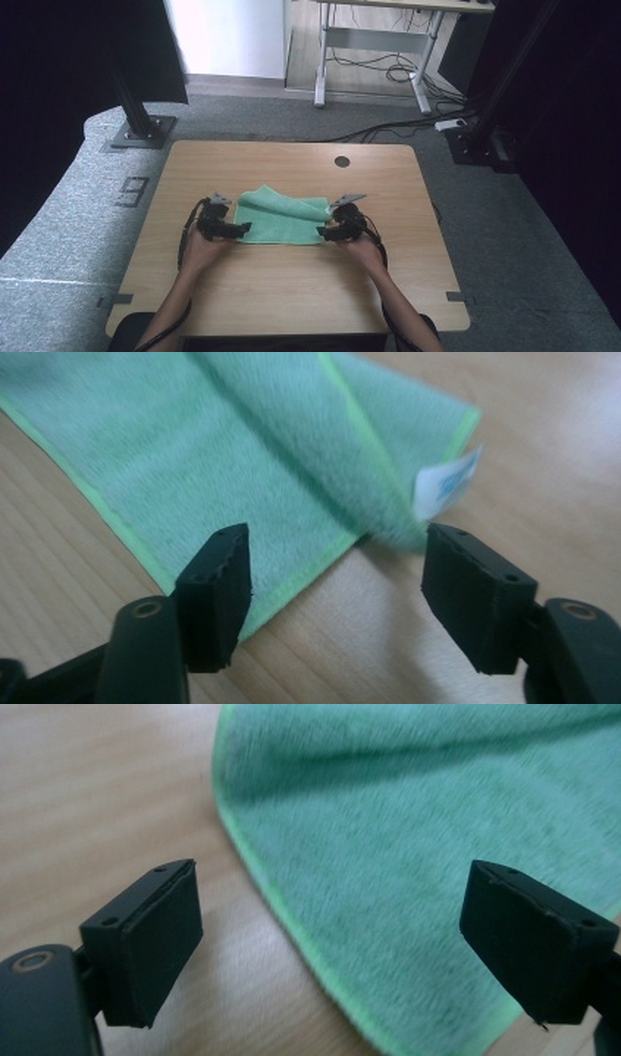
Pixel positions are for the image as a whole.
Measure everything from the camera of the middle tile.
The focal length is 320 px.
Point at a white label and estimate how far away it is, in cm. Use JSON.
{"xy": [447, 484], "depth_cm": 12.0}
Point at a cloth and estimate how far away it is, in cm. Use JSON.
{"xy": [242, 446], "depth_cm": 15.2}
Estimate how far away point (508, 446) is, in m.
0.15
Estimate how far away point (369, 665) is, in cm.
11.4
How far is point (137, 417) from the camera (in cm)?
16.7
